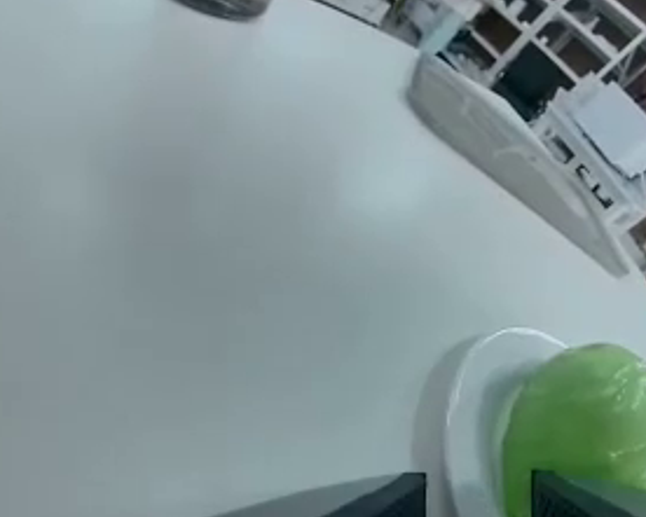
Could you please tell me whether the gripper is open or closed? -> The gripper is open, with a gap between its two dark fingertips.
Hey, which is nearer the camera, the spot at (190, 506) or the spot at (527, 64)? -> The spot at (190, 506)
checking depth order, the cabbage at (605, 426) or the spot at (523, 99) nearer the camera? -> The cabbage at (605, 426)
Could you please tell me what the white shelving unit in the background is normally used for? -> Storing and organising things
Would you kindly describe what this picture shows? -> A wrist or gripper camera looks over a white tabletop, with a shiny green rounded object on a white dish at the lower right, dark gripper tips at the bottom edge, and a white chair and cluttered shelves in the background.
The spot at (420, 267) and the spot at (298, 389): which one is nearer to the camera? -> The spot at (298, 389)
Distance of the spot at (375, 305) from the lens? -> 14.5 cm
